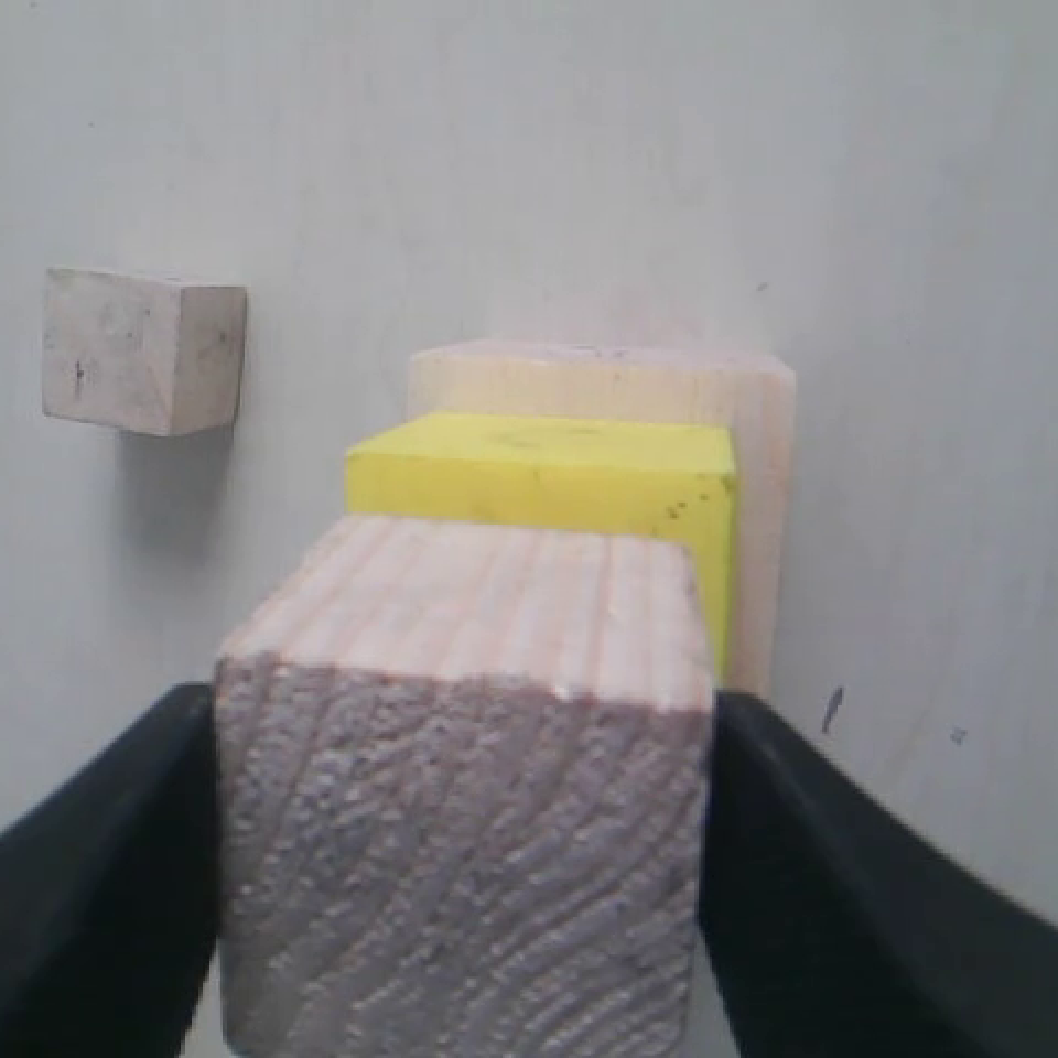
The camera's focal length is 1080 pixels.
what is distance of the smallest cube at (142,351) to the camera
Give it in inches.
11.1 in.
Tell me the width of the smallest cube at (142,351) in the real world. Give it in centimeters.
5.4 cm.
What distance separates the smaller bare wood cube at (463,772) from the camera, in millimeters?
99 mm.
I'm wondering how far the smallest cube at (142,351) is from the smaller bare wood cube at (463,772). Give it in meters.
0.209 m.
